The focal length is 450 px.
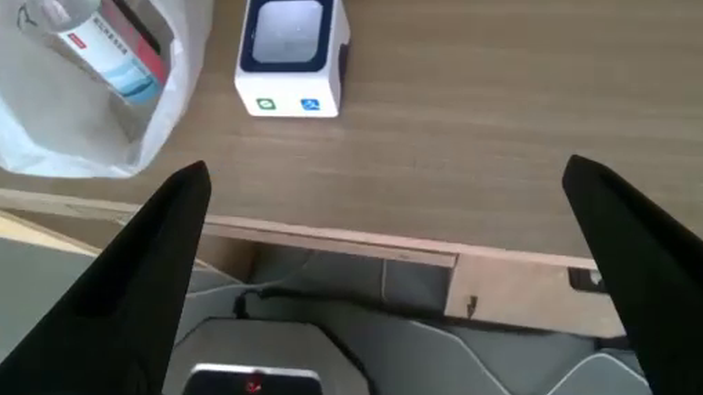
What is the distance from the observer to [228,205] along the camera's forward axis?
16.75 inches

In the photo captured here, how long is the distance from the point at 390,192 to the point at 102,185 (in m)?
0.285

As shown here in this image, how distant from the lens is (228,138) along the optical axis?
453 millimetres

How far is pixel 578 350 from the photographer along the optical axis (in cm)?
99.0

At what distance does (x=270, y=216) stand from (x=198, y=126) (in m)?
0.131

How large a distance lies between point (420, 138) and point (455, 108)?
4.7 cm

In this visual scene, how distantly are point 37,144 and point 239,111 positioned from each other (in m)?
0.179

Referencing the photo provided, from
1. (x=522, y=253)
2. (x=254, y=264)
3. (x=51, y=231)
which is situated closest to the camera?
(x=522, y=253)

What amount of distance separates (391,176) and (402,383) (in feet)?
2.412

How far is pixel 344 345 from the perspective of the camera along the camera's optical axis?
102.7cm

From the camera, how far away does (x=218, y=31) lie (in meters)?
0.515

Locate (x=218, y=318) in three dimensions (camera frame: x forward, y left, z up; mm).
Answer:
(1061, 309, -282)

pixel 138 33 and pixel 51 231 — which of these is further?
pixel 51 231

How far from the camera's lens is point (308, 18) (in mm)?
420

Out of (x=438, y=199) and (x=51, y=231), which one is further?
(x=51, y=231)

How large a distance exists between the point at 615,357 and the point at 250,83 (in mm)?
980

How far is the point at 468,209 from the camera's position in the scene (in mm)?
398

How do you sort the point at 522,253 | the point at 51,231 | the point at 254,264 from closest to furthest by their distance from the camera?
the point at 522,253, the point at 51,231, the point at 254,264

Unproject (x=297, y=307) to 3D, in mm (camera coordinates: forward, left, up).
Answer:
(1083, 127, -261)

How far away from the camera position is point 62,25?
13.85 inches

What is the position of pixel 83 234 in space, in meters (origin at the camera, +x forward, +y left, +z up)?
(0.968, 0.575, -0.078)

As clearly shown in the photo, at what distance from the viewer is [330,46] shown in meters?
0.411
